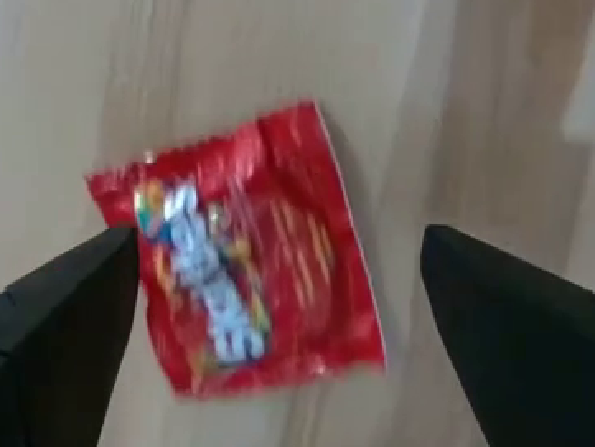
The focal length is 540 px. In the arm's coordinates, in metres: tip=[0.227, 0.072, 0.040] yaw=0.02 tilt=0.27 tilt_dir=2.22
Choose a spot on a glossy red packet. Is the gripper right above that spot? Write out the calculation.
Glossy red packet: at (244, 246)
Spot straight below the gripper: (300, 206)
Gap right in the image ≈ -0.016 m
Gap up in the image ≈ -0.013 m
Image right, in the arm's axes = (cos(yaw), sin(yaw)) = (cos(0.02), sin(0.02)) = (1.000, 0.020)
Image up, in the arm's axes = (-sin(yaw), cos(yaw)) = (-0.020, 1.000)
Move = gap right × image right + gap up × image up = -0.016 × (1.000, 0.020) + (-0.013) × (-0.020, 1.000) = (-0.016, -0.013) m
Target = tip + move = (0.227, 0.072) + (-0.016, -0.013) = (0.211, 0.059) m
Distance to move = √((-0.016)² + (-0.013)²) = 0.021 m
Lined up (within 0.02 m)? 0.021 ≥ 0.02, so no
